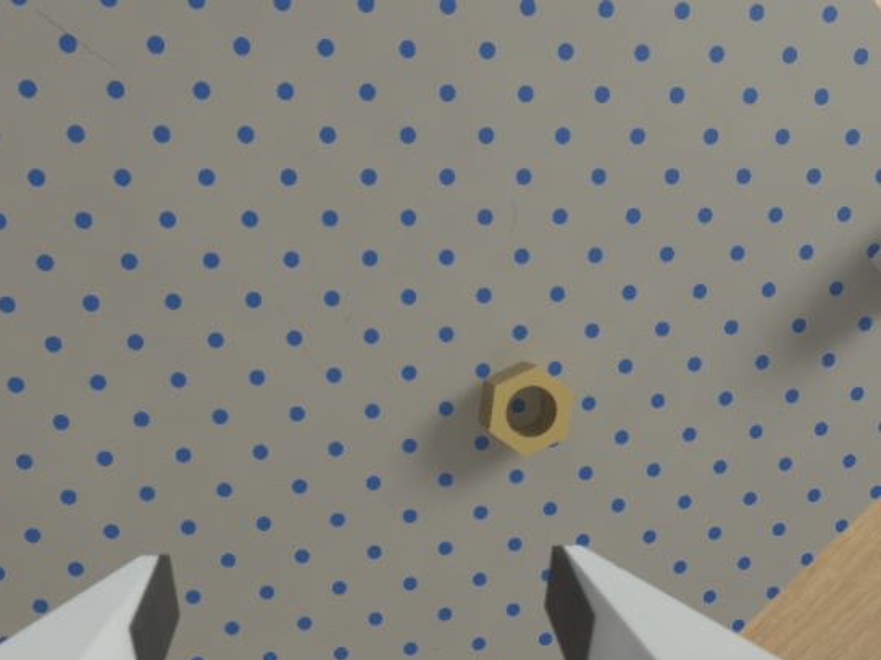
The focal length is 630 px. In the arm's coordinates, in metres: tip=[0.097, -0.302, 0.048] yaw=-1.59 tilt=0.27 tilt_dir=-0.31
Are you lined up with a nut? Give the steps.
Nut: at (546, 418)
Where the gripper would land: (333, 433)
Offset right in the image ≈ 0.087 m
Offset up in the image ≈ 0.006 m
Image right, in the arm's axes = (cos(yaw), sin(yaw)) = (cos(-1.59), sin(-1.59)) = (-0.019, -1.000)
Image up, in the arm's axes = (-sin(yaw), cos(yaw)) = (1.000, -0.019)
Move = offset right × image right + offset up × image up = 0.087 × (-0.019, -1.000) + 0.006 × (1.000, -0.019) = (0.004, -0.087) m
Goal = tip + move = (0.097, -0.302) + (0.004, -0.087) = (0.101, -0.389) m
Length of the move = √(0.004² + (-0.087)²) = 0.087 m
Lined up (within 0.02 m)? 0.087 ≥ 0.02, so no
